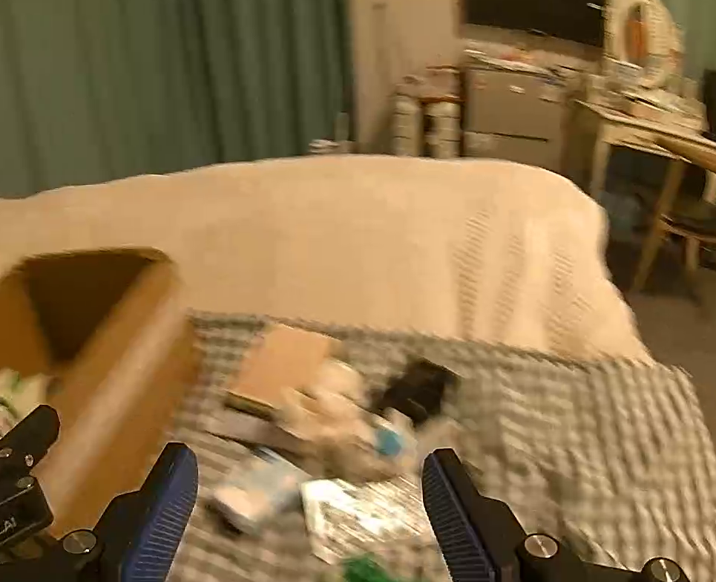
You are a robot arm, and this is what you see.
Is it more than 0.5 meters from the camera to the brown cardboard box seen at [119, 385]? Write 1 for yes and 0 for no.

0

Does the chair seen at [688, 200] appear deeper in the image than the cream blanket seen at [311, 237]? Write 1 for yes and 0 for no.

1

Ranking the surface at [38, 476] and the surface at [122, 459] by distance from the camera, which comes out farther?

surface at [122, 459]

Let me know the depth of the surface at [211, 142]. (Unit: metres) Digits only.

2.429

